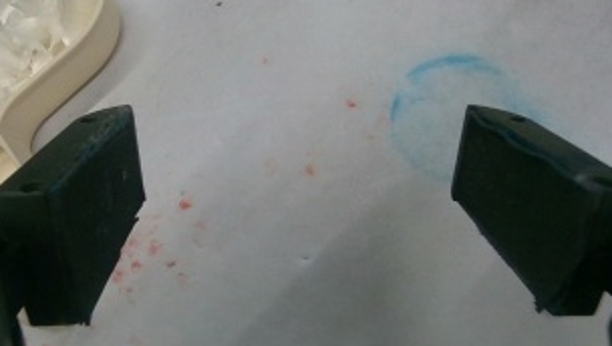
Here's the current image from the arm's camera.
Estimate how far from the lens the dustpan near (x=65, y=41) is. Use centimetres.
The depth is 18.6 cm.

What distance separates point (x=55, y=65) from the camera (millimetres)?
Roughly 171 mm.

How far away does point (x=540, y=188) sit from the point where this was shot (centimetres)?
Looks like 8.2 cm.

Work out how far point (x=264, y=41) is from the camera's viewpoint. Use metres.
Approximately 0.180 m.

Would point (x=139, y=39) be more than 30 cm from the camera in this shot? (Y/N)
N

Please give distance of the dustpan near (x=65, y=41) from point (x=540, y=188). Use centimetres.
It comes to 19.2 cm.

